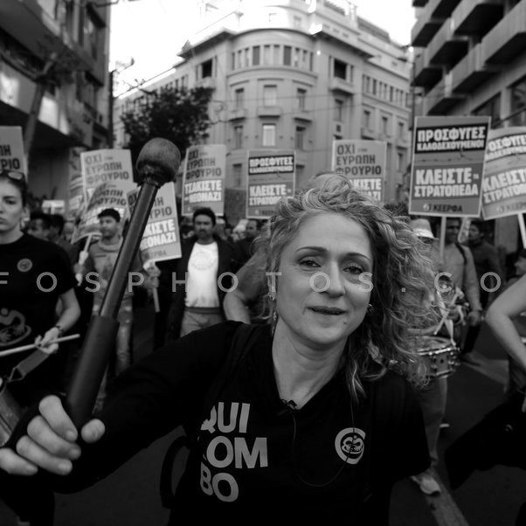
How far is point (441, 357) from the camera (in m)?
3.906
